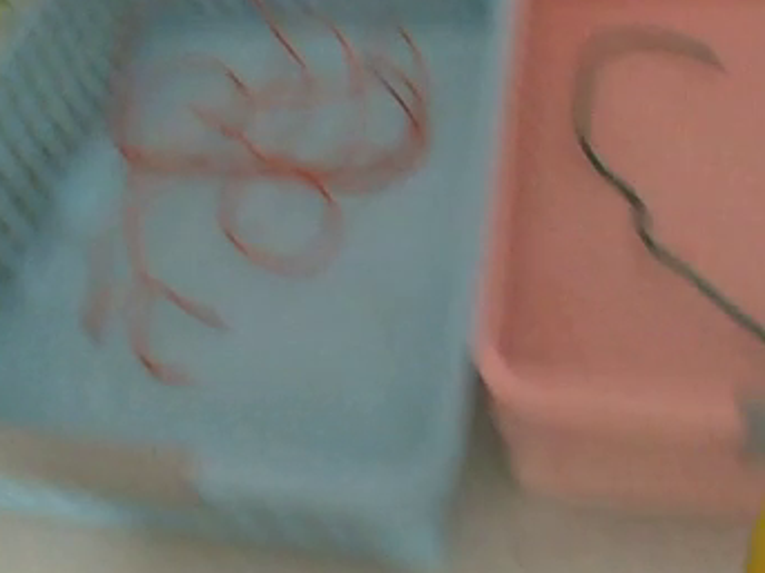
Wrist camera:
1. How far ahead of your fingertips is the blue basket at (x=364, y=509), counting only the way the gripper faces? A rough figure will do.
Around 9 centimeters.
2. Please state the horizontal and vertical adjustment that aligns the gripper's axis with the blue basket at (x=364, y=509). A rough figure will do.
1 centimeter right / 8 centimeters down.
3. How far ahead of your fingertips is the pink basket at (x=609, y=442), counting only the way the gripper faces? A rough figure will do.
Around 11 centimeters.
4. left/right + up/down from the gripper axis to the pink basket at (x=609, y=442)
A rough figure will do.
Shift 7 centimeters right and 8 centimeters down.
